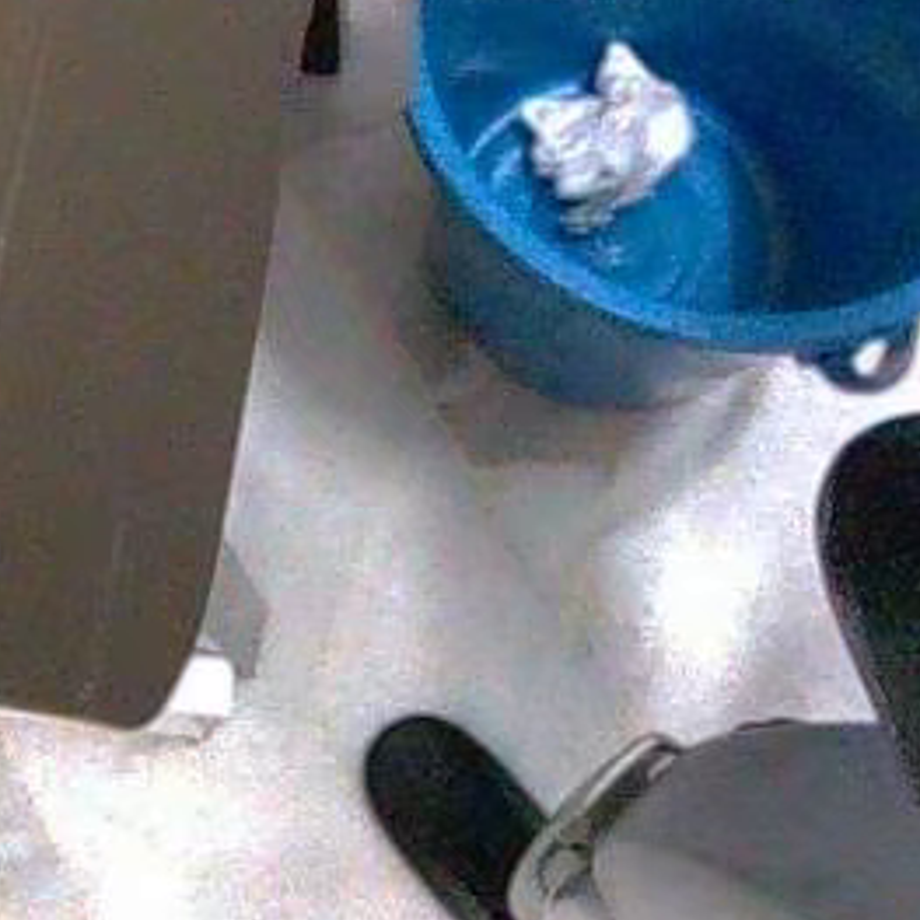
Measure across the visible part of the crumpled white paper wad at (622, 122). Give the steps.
Physical size ≈ 8.7 cm
Edges: (543, 179), (674, 86)
Size in pixels = √((674 - 543)² + (179 - 86)²) = 161 px
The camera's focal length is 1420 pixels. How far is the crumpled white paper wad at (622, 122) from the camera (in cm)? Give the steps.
Depth = focal length · physical size / size in pixels = 1420 · 8.7 / 161 = 76.7 cm
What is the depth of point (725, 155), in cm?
76.4
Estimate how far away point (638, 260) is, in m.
0.756
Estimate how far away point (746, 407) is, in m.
0.733
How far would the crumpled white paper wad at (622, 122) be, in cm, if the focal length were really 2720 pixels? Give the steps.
Depth = focal length · physical size / size in pixels = 2720 · 8.7 / 161 = 147.0 cm
